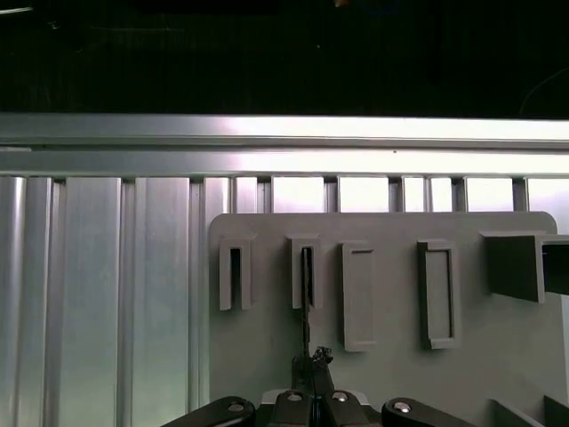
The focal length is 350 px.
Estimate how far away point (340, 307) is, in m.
0.20
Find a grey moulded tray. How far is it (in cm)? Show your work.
Position in the image: (412, 316)
Endpoints: (210, 319), (561, 319)
Size in pixels = 561 - 210 = 351 px
Physical size ~ 20.7 cm
Distance from the camera = focal length * physical size / size in pixels = 350 * 20.7 / 351 = 20.6 cm
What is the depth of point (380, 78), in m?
1.03
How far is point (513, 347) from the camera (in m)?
0.20
